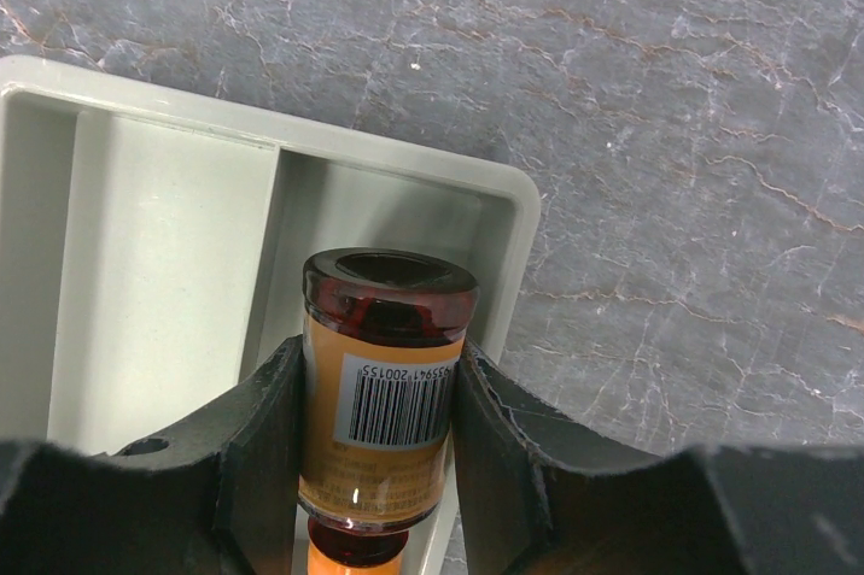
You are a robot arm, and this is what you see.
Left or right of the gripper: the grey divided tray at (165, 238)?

Left.

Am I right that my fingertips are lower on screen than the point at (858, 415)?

No.

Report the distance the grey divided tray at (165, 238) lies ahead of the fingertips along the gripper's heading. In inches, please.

About 1.4 inches.

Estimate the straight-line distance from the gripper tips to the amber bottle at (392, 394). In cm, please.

About 3.5 centimetres.

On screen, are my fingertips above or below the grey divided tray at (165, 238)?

Below.

